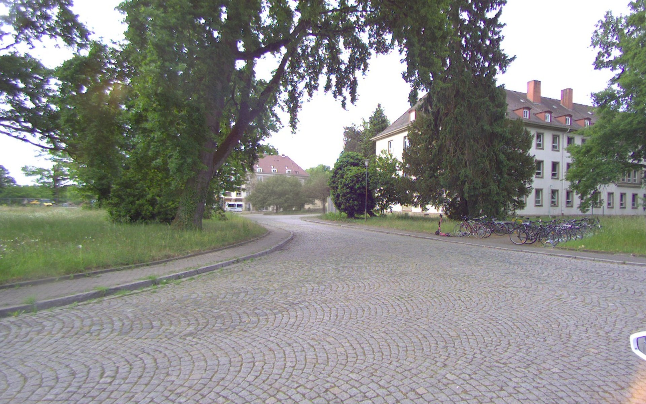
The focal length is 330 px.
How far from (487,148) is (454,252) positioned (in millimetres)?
15264

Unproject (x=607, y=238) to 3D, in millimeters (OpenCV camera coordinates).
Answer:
(11036, 1283, 12979)

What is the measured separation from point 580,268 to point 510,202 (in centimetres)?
2436

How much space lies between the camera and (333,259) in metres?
9.45

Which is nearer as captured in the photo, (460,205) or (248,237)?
(248,237)

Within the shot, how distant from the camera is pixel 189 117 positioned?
9.22 metres

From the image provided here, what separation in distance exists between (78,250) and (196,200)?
26.2 feet

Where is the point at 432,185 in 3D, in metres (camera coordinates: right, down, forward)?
(7.89, -1.36, 24.49)

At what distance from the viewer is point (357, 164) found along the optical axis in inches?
1334

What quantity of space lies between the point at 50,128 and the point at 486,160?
30.0m

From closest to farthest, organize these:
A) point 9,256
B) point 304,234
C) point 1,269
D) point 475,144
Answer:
point 1,269, point 9,256, point 304,234, point 475,144

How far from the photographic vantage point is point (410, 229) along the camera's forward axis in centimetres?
2203

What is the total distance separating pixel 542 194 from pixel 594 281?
4280 centimetres

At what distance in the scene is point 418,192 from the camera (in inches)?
1108

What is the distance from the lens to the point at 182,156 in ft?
30.7

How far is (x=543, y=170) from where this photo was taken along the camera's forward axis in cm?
4301

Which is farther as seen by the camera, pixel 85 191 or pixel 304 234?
pixel 85 191

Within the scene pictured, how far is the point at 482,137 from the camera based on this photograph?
78.1 feet

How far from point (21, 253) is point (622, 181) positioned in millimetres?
65968

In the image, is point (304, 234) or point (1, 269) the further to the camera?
point (304, 234)

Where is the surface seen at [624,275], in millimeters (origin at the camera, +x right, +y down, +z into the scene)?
(6589, 1511, 7290)

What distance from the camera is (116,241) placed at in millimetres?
9751

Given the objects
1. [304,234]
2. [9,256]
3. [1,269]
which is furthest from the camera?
[304,234]
